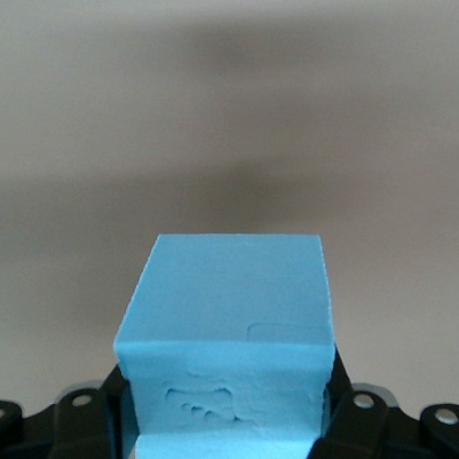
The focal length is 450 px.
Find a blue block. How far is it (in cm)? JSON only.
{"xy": [224, 345], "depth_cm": 11.6}
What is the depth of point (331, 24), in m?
0.267
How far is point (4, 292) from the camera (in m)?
0.350
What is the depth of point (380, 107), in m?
0.293
